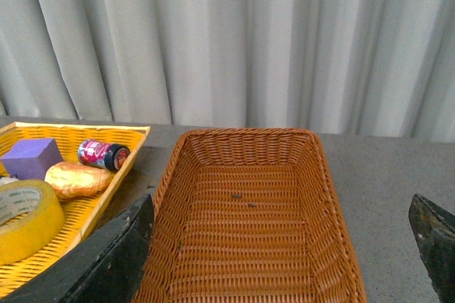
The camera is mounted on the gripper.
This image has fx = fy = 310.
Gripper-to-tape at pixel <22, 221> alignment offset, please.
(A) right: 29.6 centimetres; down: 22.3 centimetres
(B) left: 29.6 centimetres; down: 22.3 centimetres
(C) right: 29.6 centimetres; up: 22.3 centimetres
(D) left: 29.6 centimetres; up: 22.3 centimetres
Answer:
(B) left: 29.6 centimetres; down: 22.3 centimetres
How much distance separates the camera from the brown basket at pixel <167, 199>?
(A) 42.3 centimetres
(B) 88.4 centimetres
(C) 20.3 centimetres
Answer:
(A) 42.3 centimetres
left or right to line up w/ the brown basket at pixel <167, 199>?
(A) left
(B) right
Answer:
(A) left
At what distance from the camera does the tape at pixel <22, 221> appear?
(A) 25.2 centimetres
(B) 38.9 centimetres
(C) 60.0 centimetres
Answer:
(B) 38.9 centimetres
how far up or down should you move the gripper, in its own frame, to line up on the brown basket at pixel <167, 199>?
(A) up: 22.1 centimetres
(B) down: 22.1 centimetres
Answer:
(B) down: 22.1 centimetres
